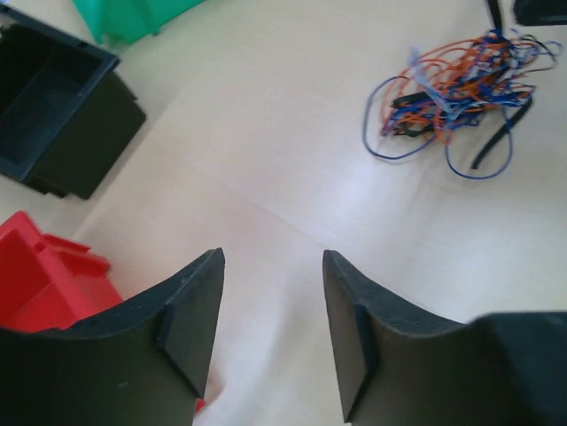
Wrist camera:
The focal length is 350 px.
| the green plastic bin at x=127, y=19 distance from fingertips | 32.5 centimeters |
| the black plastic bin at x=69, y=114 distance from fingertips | 20.7 centimeters |
